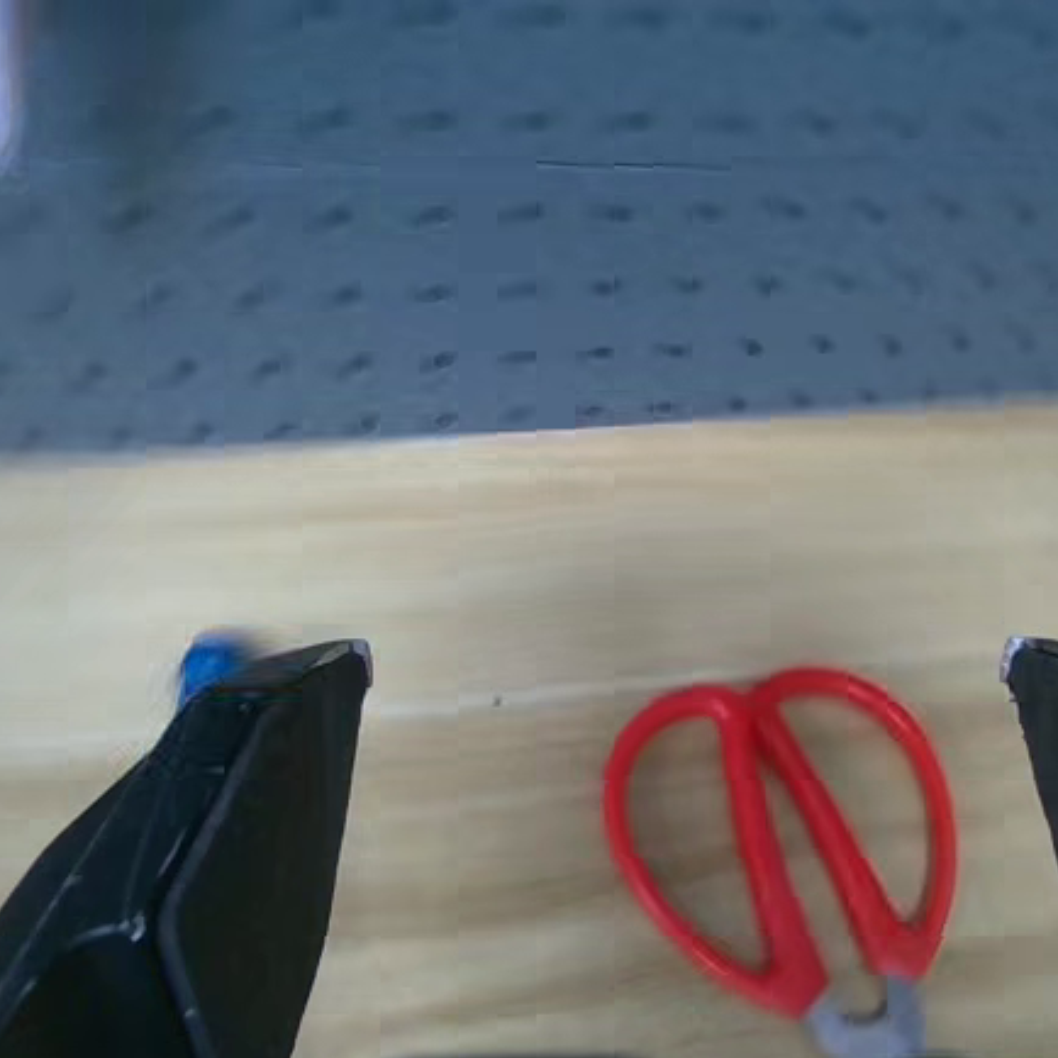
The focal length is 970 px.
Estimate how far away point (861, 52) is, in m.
0.23
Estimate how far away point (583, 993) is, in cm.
21.1
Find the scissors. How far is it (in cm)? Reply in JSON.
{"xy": [754, 832], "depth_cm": 22.9}
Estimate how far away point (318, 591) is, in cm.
26.2
